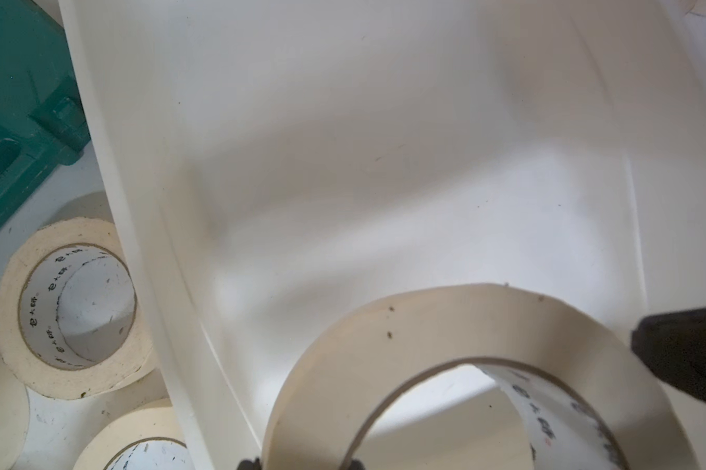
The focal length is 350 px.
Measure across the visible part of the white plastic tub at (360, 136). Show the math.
Actual size ~ 35.0 cm
Edges: (123, 245), (684, 31)
Size in pixels = sqrt((684 - 123)**2 + (245 - 31)**2) = 600 px
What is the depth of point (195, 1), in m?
0.295
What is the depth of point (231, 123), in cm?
28.3
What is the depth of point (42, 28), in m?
0.239
